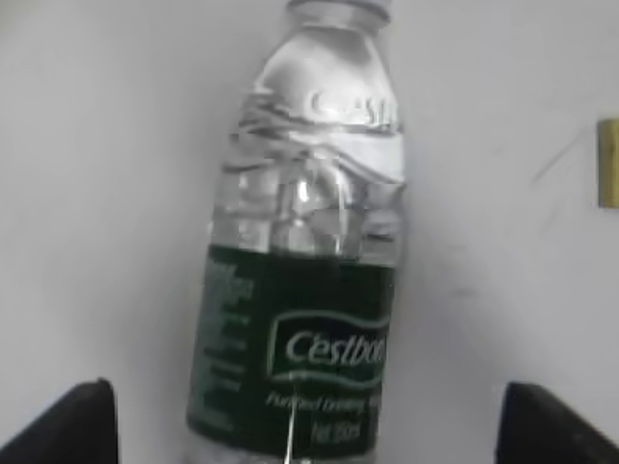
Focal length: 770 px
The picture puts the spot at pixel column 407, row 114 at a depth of 0.266 m.
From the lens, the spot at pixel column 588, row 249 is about 0.276 m away.
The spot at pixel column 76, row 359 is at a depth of 0.255 m.
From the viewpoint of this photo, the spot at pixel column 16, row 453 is 0.093 m away.
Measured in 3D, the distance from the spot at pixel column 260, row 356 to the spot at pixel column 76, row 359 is 0.080 m.
